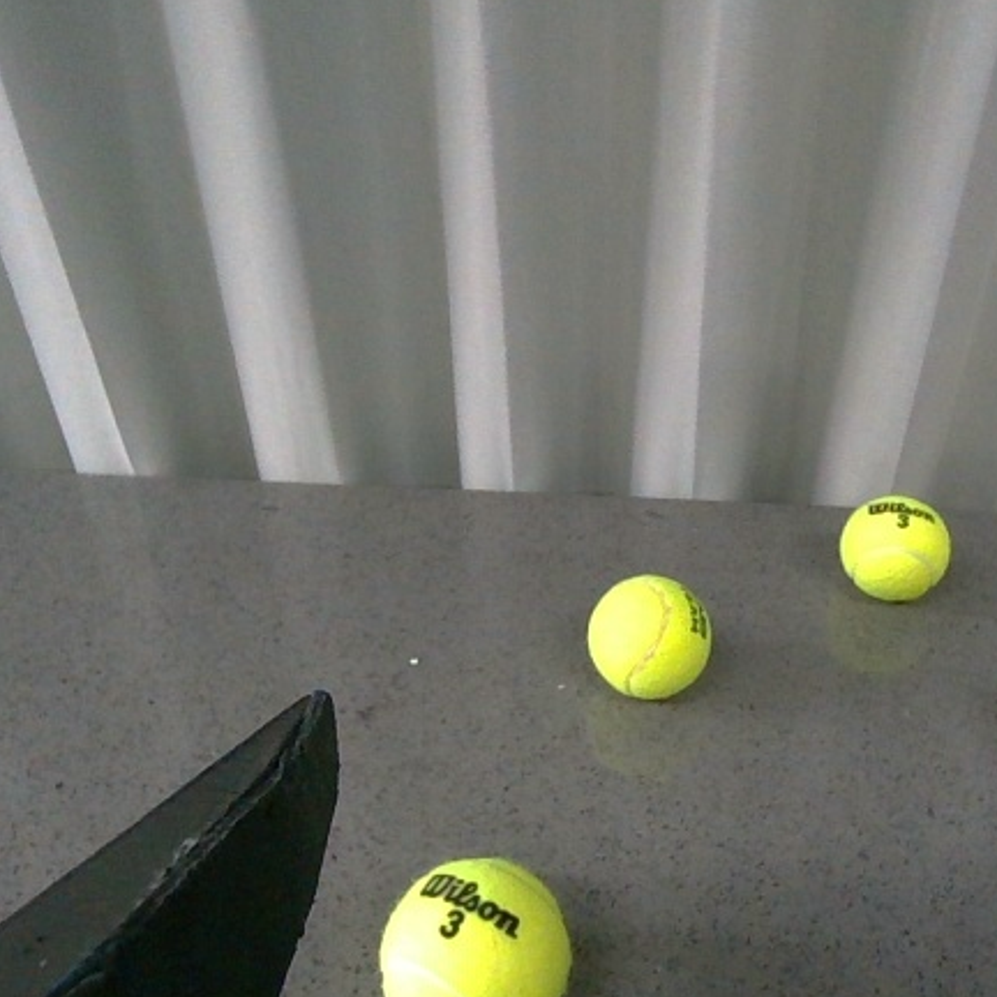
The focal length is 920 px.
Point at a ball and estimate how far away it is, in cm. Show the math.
Pixel: (476, 947)
Opposite edges: (379, 960), (571, 960)
Apparent size = 571 - 379 = 192 px
Actual size ≈ 6.8 cm
Depth = focal length * actual size / apparent size = 920 * 6.8 / 192 = 32.6 cm
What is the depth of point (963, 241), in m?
0.60
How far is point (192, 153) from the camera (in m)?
0.58
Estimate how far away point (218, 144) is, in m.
0.57
